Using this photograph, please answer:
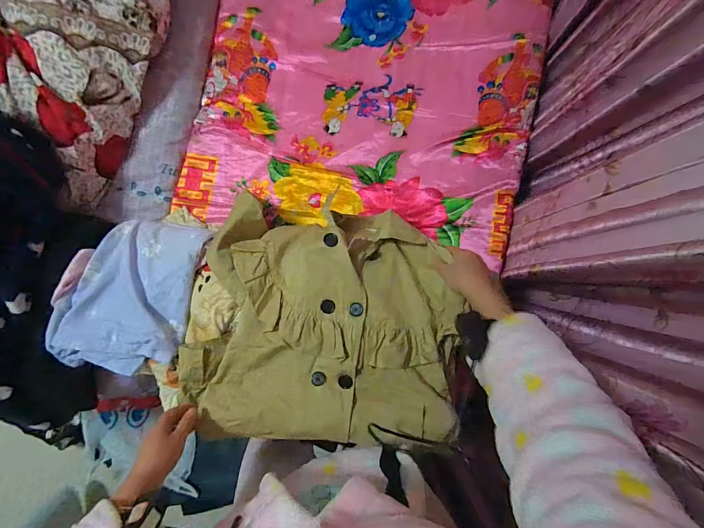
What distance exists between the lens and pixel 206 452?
3.866ft

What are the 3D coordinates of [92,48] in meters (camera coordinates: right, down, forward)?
(-0.518, -0.431, 0.668)

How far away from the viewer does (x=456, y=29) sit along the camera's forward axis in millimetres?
820

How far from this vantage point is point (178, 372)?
62.4 centimetres

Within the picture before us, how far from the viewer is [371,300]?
0.597 m

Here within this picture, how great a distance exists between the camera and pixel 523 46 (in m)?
0.818

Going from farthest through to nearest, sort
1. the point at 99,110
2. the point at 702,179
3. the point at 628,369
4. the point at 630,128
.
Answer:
the point at 99,110
the point at 630,128
the point at 628,369
the point at 702,179

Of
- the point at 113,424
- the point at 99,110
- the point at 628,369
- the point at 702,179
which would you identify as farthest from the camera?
the point at 113,424

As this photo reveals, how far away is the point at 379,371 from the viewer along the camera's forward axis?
1.899 ft

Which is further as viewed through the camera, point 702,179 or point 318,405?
point 318,405

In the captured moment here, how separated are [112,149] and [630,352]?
1.056 meters

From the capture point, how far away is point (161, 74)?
767mm

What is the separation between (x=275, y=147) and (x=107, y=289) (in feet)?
1.540

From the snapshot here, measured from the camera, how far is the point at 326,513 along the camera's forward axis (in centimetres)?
30.0

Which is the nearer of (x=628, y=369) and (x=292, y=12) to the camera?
(x=628, y=369)

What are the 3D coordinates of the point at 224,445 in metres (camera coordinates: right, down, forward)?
(-0.463, 0.661, 1.220)

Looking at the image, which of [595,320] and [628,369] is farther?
[595,320]

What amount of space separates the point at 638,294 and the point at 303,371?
0.575 metres

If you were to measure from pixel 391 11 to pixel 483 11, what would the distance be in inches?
9.03

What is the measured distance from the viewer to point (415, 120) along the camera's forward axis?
0.808m

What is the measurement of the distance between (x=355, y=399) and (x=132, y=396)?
2.873 ft

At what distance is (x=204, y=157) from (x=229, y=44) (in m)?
0.282

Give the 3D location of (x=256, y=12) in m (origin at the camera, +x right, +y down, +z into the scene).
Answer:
(-0.231, -0.612, 0.815)
